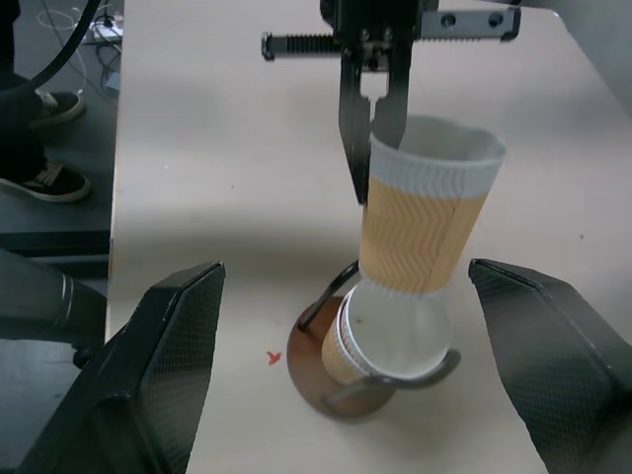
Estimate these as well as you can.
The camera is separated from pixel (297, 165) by 422 mm.
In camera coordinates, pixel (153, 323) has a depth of 68 mm.
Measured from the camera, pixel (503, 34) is 166 mm away.
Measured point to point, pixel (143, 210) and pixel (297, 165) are 163 mm apart.
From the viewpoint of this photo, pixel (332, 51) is 191 mm away.
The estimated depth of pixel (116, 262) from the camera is 337 mm.
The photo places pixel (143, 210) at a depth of 363 mm.
